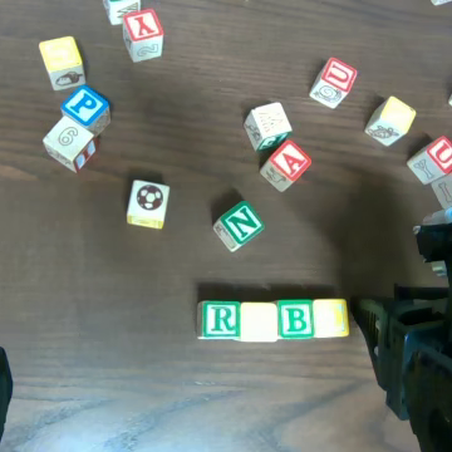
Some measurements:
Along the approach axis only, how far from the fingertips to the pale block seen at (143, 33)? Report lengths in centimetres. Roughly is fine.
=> About 33 cm
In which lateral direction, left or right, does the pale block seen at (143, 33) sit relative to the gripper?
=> Left
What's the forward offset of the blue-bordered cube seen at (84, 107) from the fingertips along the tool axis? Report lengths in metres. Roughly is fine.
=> About 0.28 m
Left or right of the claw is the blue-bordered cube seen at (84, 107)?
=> Left
